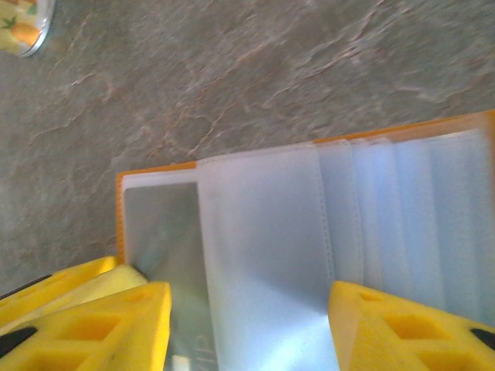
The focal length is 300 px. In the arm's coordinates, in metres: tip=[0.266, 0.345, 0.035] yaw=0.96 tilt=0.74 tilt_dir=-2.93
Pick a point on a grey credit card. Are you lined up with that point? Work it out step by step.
Grey credit card: at (162, 227)
Spot straight below the gripper: (259, 292)
Offset right in the image: about -0.049 m
Offset up in the image: about 0.017 m
Image right, in the arm's axes = (cos(yaw), sin(yaw)) = (cos(0.96), sin(0.96)) = (0.574, 0.819)
Image up, in the arm's axes = (-sin(yaw), cos(yaw)) = (-0.819, 0.574)
Move = offset right * image right + offset up * image up = -0.049 * (0.574, 0.819) + 0.017 * (-0.819, 0.574) = (-0.042, -0.030) m
New position = tip + move = (0.266, 0.345) + (-0.042, -0.030) = (0.224, 0.315) m
Distance to move = sqrt((-0.042)^2 + (-0.030)^2) = 0.052 m
Lined up (within 0.02 m)? 0.052 >= 0.02, so no
